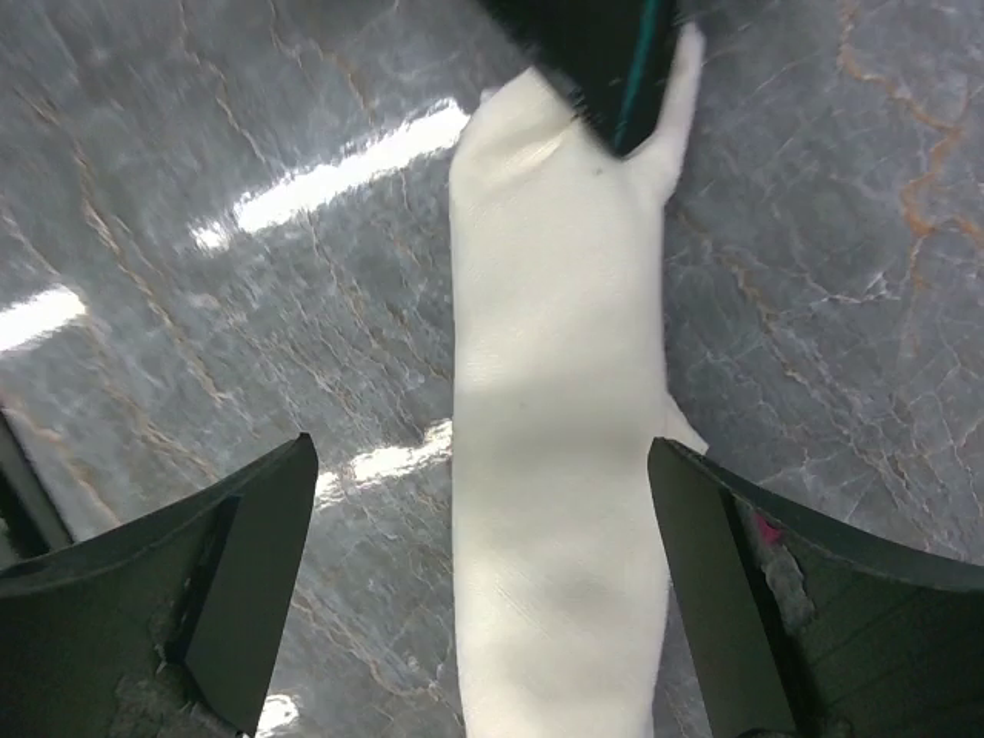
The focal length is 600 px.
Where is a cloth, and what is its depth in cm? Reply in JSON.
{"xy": [561, 398], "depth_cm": 16.3}
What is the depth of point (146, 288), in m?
0.195
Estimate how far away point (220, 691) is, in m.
0.097
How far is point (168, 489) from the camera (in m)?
0.209
